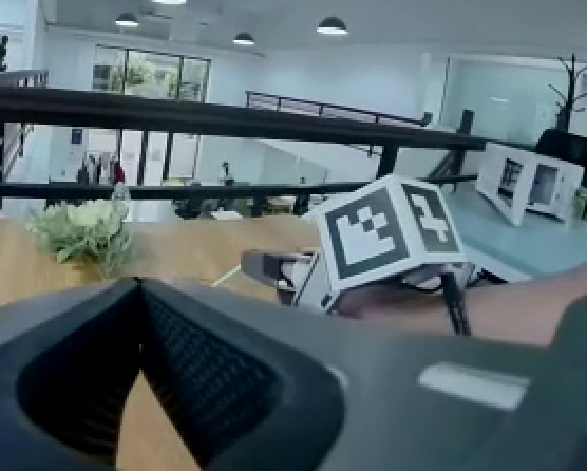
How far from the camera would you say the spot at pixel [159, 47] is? 5.466m
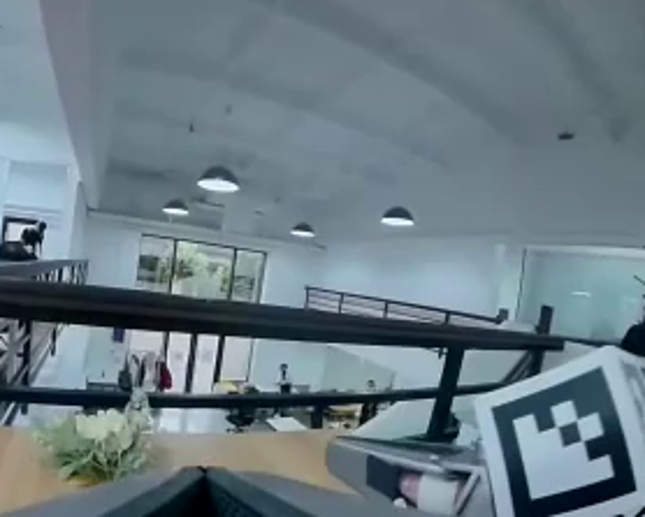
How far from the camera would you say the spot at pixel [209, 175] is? 4.120m
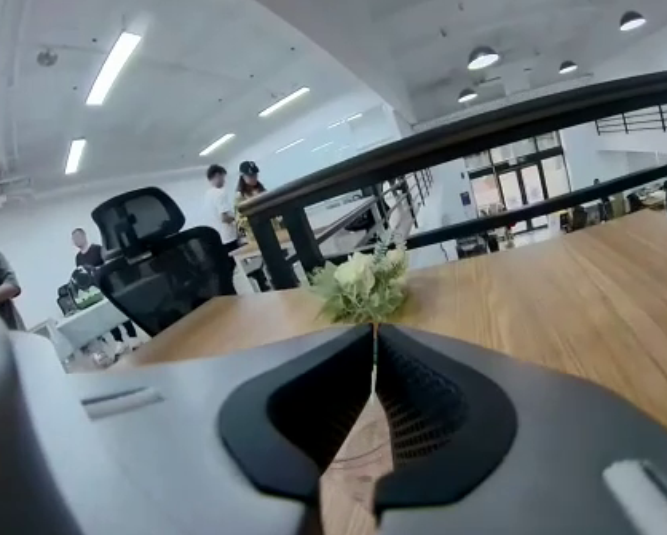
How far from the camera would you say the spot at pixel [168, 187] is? 5.661m
